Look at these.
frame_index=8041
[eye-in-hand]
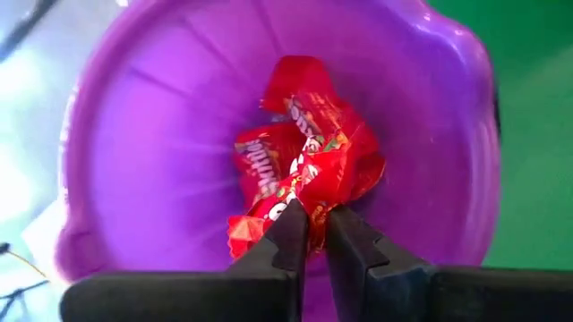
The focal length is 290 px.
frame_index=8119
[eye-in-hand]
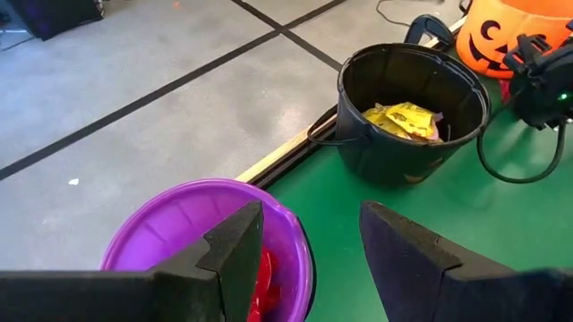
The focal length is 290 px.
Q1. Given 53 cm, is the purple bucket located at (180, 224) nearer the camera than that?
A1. Yep

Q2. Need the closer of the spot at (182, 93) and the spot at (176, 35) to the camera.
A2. The spot at (182, 93) is the nearer one.

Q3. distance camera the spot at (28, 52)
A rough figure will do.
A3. About 196 cm.

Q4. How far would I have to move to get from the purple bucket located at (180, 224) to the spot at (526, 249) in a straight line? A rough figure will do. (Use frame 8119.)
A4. 43 cm or so.

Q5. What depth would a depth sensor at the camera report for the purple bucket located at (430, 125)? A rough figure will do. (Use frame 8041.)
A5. Depth: 11 cm.

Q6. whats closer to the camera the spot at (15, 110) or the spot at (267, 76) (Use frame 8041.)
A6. Closer: the spot at (267, 76)

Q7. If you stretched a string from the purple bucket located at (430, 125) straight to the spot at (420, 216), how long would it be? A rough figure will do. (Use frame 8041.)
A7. It comes to 4 cm.

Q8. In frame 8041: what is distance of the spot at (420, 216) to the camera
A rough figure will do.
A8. About 12 cm from the camera.

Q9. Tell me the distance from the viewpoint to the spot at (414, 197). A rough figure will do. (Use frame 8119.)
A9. Maybe 41 cm.

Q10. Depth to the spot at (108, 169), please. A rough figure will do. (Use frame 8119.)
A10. Around 144 cm.

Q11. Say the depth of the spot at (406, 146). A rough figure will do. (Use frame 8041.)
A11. The camera is 14 cm from the spot at (406, 146).

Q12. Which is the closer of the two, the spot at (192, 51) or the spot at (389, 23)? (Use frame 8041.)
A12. The nearer one is the spot at (389, 23).

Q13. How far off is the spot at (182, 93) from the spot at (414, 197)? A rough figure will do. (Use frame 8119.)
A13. Close to 163 cm.

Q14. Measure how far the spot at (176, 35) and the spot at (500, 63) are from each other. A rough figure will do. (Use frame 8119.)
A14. ~211 cm

